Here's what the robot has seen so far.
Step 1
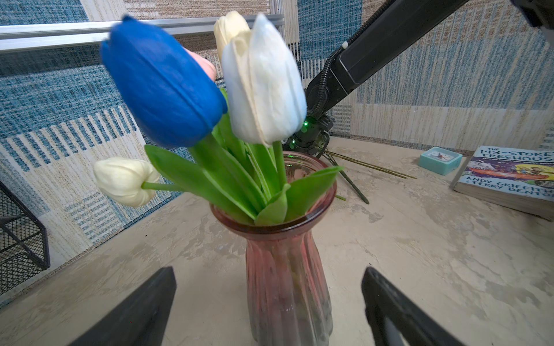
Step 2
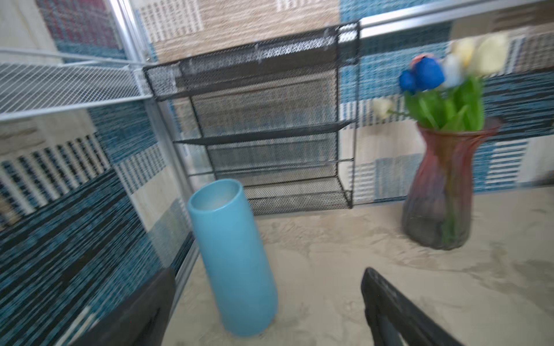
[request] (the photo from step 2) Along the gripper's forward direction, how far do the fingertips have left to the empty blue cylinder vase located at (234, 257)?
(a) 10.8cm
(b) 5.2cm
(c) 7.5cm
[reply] (a) 10.8cm
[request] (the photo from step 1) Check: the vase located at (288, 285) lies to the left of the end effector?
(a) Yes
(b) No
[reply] (b) No
